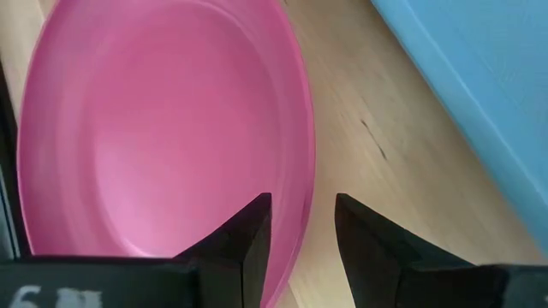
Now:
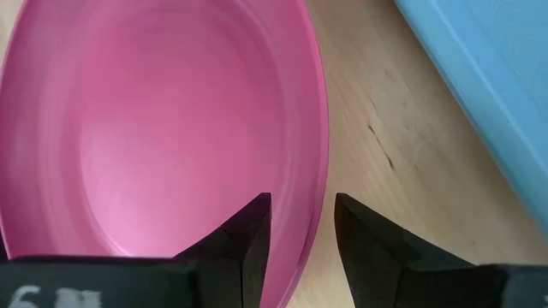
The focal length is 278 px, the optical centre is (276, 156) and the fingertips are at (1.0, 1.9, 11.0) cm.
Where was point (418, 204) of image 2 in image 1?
[409, 190]
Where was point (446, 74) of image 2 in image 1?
[426, 74]
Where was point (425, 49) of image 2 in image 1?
[406, 50]
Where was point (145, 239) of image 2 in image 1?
[153, 238]
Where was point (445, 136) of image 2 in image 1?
[429, 126]
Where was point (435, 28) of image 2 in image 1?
[412, 31]
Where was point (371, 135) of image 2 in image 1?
[364, 129]
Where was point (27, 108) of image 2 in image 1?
[49, 118]
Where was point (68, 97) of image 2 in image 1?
[85, 106]
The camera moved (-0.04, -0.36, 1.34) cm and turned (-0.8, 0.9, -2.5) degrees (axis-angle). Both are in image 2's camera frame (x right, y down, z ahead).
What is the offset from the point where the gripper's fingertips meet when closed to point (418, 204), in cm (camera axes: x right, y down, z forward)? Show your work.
Match in image 1: (409, 190)
Lens distortion: small
With the camera's turn undone = (409, 190) rotated by (0.8, -0.9, 2.5) degrees = (402, 191)
Shift in x = 402 - 418 = -16 px
Pixels from centre = 402 - 276 = 126 px
Depth = (focal length * move right - pixels from centre * move ahead) / shift = (278 * (-0.04) - 126 * 1.34) / (-16) = (-11.12 - 168.84) / (-16) = -179.96 / (-16) = 11.2 cm
Right of the camera = (x - centre x) * depth / focal length = (418 - 276) * 11.2 / 278 = 5.7 cm
Down from the camera = (y - centre y) * depth / focal length = (204 - 156) * 11.2 / 278 = 1.9 cm
From the fingertips = (right, down, depth) - fingertips = (5.7, 1.9, 11.2) - (1.0, 1.9, 11.0) = (4.7, 0.0, 0.2) cm
Would the fingertips close on that exact spot? maybe
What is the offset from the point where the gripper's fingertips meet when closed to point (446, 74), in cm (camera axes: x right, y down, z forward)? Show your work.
Match in image 1: (426, 74)
Lens distortion: small
With the camera's turn undone = (426, 74) rotated by (0.8, -0.9, 2.5) degrees = (424, 77)
Shift in x = 424 - 446 = -22 px
Pixels from centre = 424 - 276 = 148 px
Depth = (focal length * move right - pixels from centre * move ahead) / shift = (278 * (-0.04) - 148 * 1.34) / (-22) = (-11.12 - 198.32) / (-22) = -209.44 / (-22) = 9.5 cm
Right of the camera = (x - centre x) * depth / focal length = (446 - 276) * 9.5 / 278 = 5.8 cm
Down from the camera = (y - centre y) * depth / focal length = (74 - 156) * 9.5 / 278 = -2.8 cm
From the fingertips = (right, down, depth) - fingertips = (5.8, -2.8, 9.5) - (1.0, 1.9, 11.0) = (4.8, -4.7, -1.5) cm
Would the fingertips close on that exact spot? no
